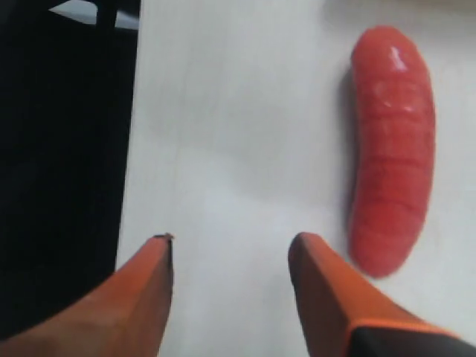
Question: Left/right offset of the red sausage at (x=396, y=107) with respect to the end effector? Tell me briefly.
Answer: It comes to 6.1 centimetres right.

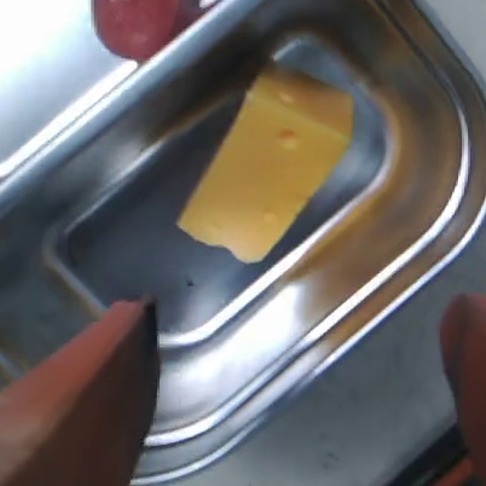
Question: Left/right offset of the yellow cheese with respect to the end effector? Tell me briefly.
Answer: It comes to 0.6 centimetres left.

